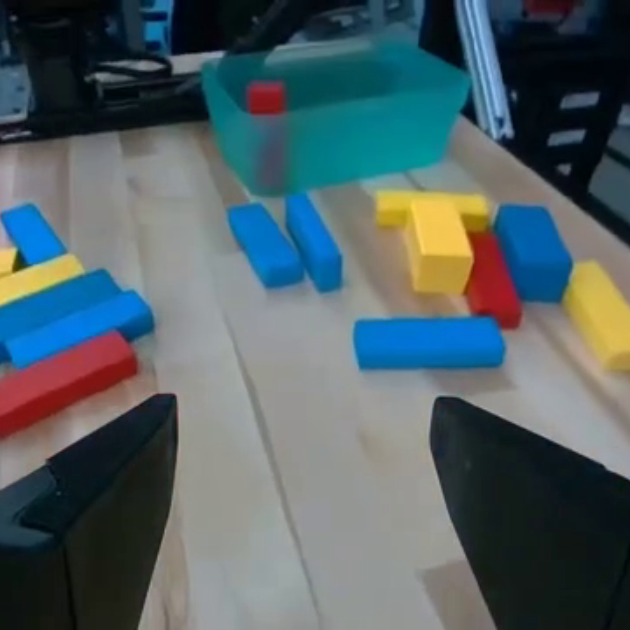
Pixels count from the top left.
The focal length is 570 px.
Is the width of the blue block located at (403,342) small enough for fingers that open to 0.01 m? No.
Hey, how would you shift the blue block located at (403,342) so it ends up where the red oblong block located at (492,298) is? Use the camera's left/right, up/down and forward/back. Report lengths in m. Right: 0.056 m, up: 0.024 m, forward: 0.023 m.
